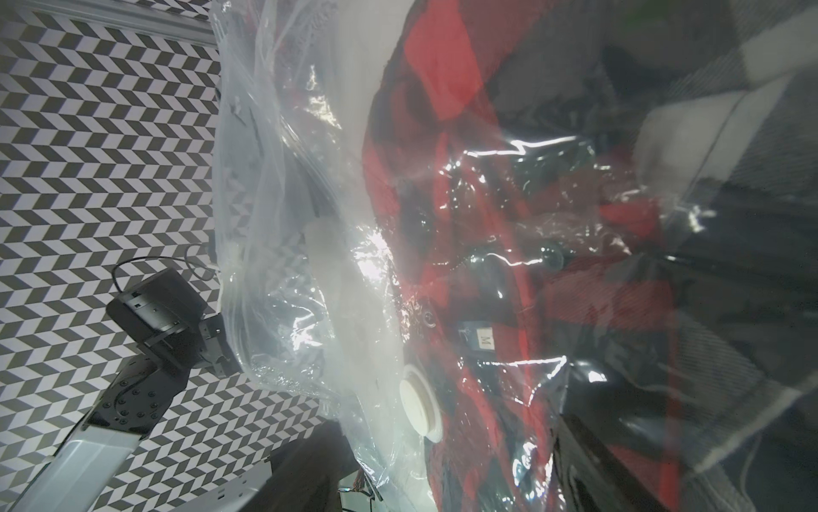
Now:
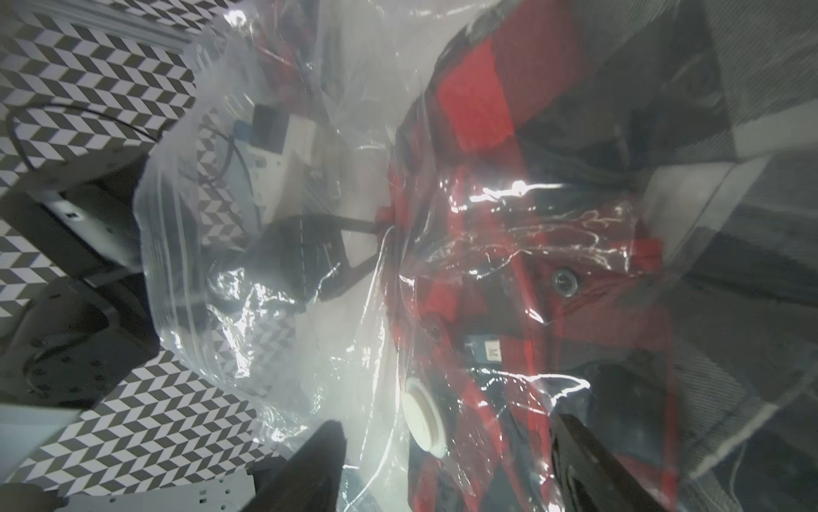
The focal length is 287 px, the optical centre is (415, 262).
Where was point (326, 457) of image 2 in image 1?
on the gripper
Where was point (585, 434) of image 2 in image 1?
on the gripper
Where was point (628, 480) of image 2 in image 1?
on the gripper
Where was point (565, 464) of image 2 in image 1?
on the gripper
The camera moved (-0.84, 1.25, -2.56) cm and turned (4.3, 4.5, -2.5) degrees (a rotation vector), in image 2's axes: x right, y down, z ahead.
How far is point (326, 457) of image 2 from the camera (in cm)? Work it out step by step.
Match in image 1: it moves with the camera, so can't triangulate
Depth by eye ≈ 7.9 cm
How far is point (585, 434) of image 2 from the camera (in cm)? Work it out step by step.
Match in image 1: it moves with the camera, so can't triangulate
Depth by eye ≈ 7.8 cm
